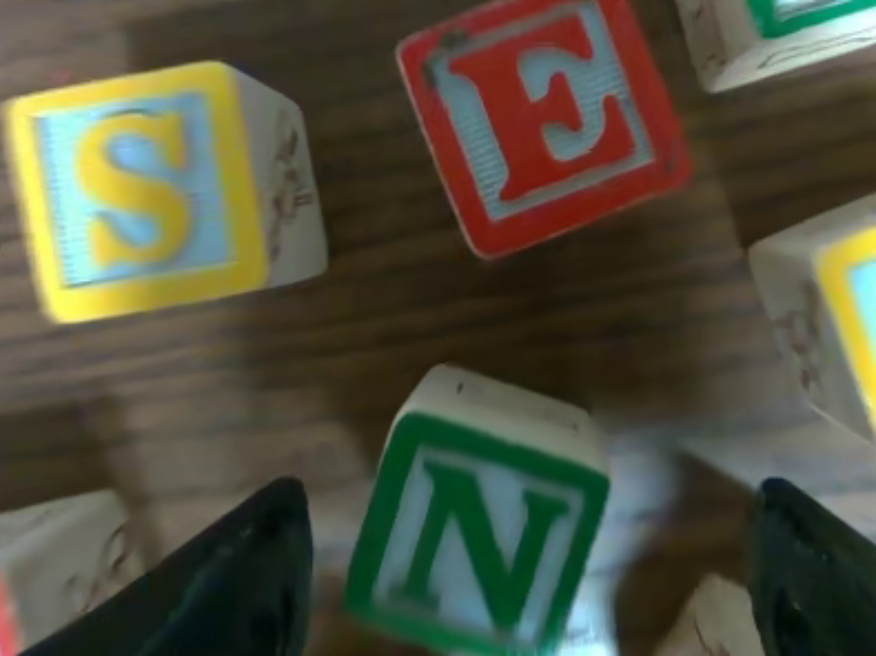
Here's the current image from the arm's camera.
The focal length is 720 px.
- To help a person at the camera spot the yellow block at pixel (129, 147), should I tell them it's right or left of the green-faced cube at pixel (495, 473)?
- left
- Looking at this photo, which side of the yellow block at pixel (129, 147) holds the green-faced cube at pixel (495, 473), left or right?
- right
